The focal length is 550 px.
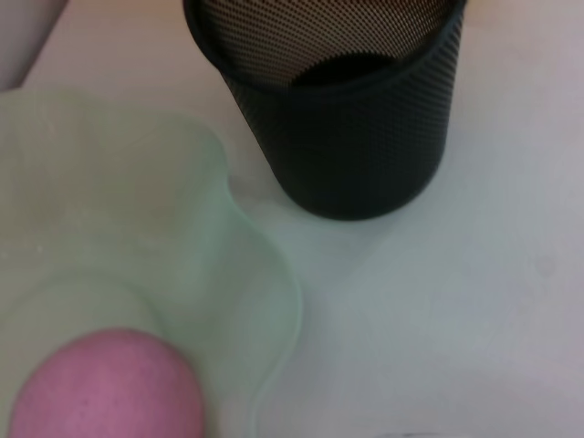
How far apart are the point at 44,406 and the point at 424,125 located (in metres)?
0.154

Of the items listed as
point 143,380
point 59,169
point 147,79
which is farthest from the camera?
point 147,79

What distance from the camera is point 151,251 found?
0.829 feet

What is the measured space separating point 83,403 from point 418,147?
0.142 meters

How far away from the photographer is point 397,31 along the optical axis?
238mm

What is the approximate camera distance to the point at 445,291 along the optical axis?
22.4 centimetres

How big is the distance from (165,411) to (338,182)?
10.0 centimetres

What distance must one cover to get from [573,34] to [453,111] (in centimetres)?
6.4

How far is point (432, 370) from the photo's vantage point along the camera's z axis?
21.5cm

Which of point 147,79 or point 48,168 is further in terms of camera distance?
point 147,79

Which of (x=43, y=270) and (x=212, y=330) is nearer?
(x=212, y=330)

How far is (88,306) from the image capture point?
0.252 metres

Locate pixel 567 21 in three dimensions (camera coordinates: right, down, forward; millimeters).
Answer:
(127, -90, 252)

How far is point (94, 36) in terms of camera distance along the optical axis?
30.6 cm

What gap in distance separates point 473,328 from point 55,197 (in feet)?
0.619

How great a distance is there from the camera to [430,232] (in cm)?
23.3

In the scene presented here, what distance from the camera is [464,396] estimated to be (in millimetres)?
209

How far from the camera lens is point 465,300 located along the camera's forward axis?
22.1cm

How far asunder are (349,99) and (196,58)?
159 mm

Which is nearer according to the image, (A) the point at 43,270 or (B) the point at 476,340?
(B) the point at 476,340

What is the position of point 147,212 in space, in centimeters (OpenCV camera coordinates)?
(-6.1, -0.4, 24.7)

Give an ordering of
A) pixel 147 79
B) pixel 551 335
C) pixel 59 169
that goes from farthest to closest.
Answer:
pixel 147 79, pixel 59 169, pixel 551 335

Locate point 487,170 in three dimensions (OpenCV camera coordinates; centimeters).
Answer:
(8.6, -2.2, 23.7)
